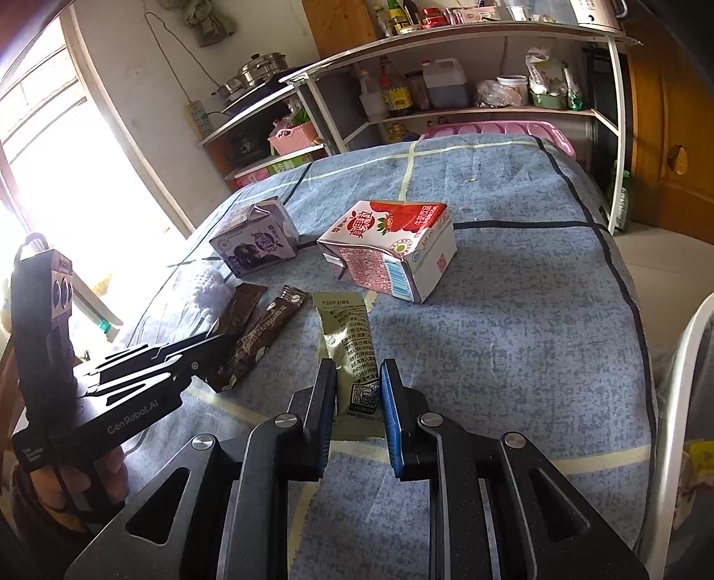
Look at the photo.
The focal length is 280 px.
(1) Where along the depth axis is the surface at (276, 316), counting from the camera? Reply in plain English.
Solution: Around 18.5 centimetres.
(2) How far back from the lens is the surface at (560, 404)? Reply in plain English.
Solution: The camera is 8.8 centimetres from the surface at (560, 404).
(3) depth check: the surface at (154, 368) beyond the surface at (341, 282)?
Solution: No.
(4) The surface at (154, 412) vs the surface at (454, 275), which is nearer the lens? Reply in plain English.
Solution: The surface at (154, 412), it seems.
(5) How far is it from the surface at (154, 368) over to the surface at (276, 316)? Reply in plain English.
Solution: I get 9.1 centimetres.
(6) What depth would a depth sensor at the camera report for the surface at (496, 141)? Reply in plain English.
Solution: Maybe 25.1 centimetres.
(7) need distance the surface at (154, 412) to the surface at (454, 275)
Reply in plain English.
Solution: Close to 18.2 centimetres.
